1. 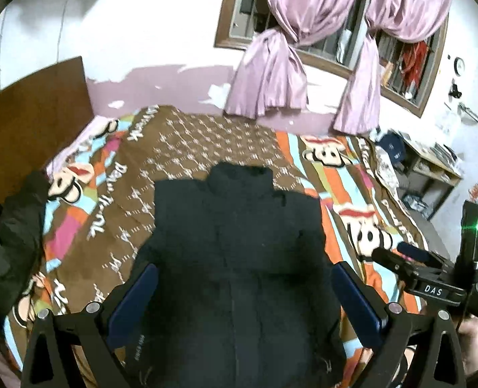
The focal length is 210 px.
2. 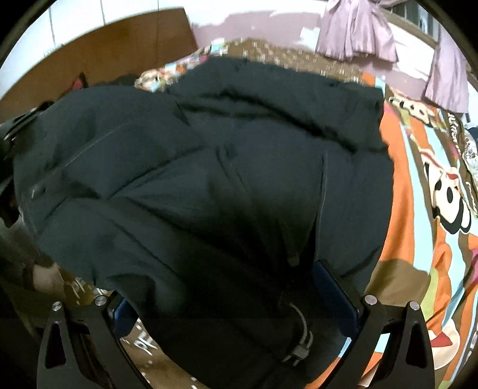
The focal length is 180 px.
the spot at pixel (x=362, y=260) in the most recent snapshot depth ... 12cm
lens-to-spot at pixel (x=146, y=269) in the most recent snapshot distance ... 10cm
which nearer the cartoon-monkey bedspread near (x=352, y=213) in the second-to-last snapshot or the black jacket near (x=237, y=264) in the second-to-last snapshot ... the black jacket
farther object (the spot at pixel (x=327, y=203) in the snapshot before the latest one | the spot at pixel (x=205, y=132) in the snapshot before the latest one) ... the spot at pixel (x=205, y=132) in the snapshot before the latest one
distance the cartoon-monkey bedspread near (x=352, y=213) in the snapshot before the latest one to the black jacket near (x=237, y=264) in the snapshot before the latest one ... 60cm
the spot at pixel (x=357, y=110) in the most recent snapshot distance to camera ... 22cm
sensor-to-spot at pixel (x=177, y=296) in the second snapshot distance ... 10cm
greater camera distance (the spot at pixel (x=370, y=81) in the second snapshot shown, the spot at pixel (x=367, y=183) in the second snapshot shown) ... the spot at pixel (x=370, y=81) in the second snapshot shown
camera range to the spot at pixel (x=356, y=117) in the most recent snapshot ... 21cm
